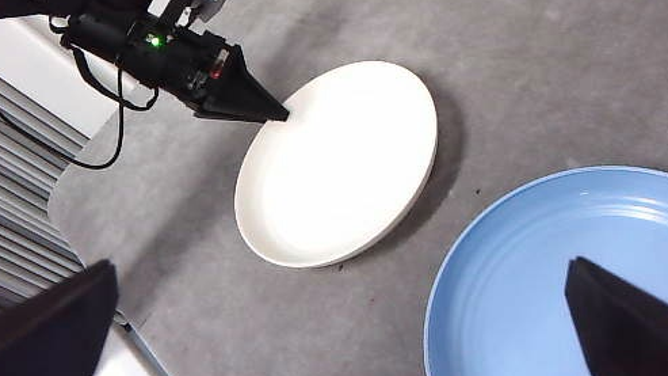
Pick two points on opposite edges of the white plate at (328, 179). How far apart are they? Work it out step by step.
True size ≈ 19.6 cm
Opposite edges: (253, 250), (421, 82)
Size in the image = √((421 − 253)² + (250 − 82)²) = 238 px
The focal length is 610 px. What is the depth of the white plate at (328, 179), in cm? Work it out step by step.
Depth = focal length × true size ÷ size in the image = 610 × 19.6 ÷ 238 = 50.2 cm
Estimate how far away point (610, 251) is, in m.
0.363
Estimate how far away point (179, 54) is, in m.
0.503
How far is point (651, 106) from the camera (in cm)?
40.9
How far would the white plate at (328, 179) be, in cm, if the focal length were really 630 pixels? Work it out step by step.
Depth = focal length × true size ÷ size in the image = 630 × 19.6 ÷ 238 = 51.9 cm
